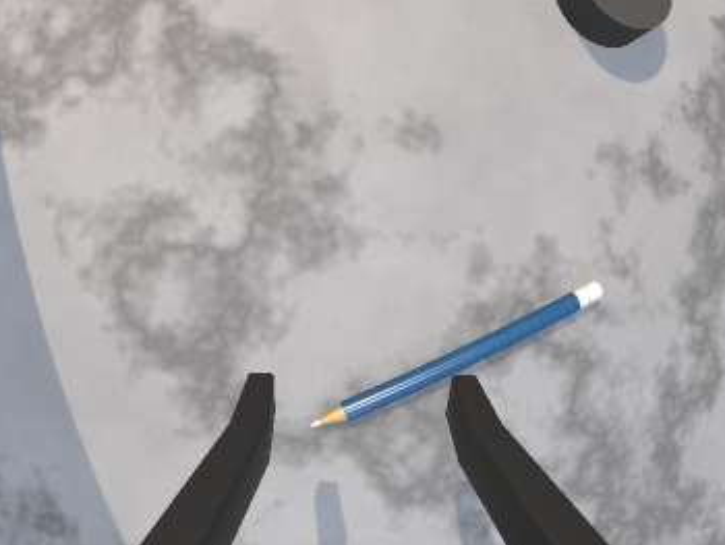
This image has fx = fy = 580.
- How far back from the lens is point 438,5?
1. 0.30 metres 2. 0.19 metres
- 2. 0.19 metres
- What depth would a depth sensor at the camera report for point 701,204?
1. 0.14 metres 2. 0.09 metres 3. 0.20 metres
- 3. 0.20 metres
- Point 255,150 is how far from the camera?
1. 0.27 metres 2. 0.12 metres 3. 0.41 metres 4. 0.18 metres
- 4. 0.18 metres
